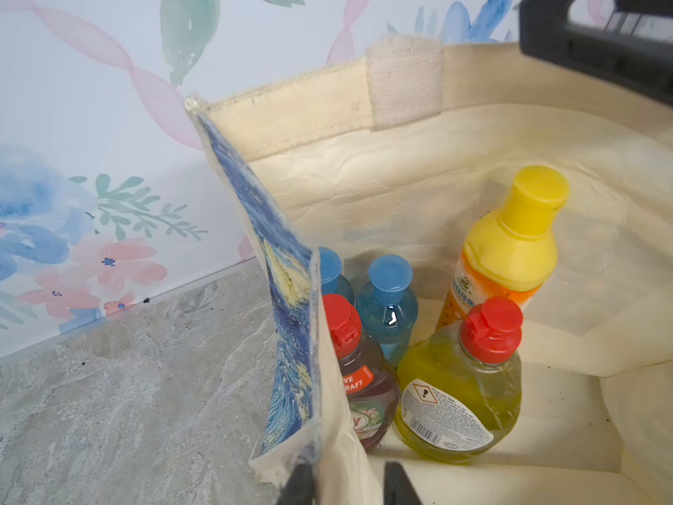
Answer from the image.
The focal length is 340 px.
Which way should I push the red cap located at (491, 324) to get it farther from the orange label located at (358, 380): left or right, from the camera's view? Format: JSON
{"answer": "right"}
From the camera's view, would pushing the orange dish soap bottle located at (508, 258) on its right side make it slide toward the orange label located at (358, 380)? Format: JSON
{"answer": "yes"}
If arms enter from the left and right edges of the photo and the nearer arm always does the grasp, should the right arm take the orange dish soap bottle located at (508, 258)? Format: JSON
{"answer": "yes"}
Which has less clearance from the photo's top edge, the orange label located at (358, 380) or the orange dish soap bottle located at (508, 258)? Format: JSON
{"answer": "the orange dish soap bottle"}
